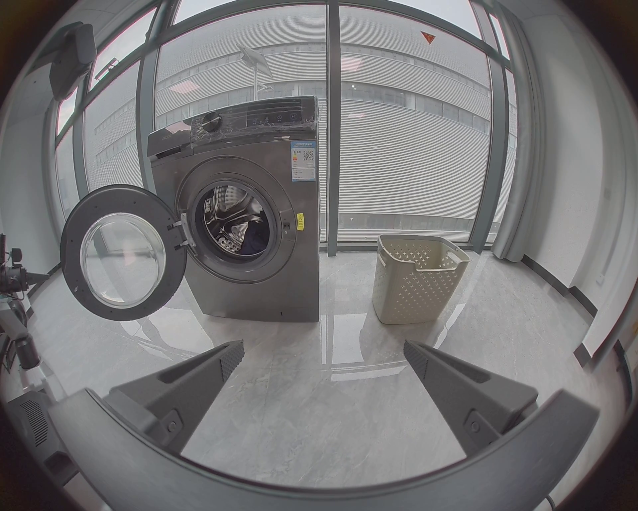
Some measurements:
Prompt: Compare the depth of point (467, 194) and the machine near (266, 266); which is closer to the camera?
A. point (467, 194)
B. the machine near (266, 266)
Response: B. the machine near (266, 266)

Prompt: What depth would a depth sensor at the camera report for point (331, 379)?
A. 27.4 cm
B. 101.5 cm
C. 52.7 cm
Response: C. 52.7 cm

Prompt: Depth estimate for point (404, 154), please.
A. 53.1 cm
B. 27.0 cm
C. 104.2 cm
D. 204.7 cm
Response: C. 104.2 cm

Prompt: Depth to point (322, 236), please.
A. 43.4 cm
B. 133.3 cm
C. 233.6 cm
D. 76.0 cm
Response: B. 133.3 cm

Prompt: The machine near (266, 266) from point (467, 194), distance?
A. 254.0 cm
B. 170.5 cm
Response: B. 170.5 cm

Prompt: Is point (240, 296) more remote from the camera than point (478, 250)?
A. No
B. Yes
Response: A. No

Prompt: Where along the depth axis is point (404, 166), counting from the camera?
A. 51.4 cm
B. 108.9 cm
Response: B. 108.9 cm

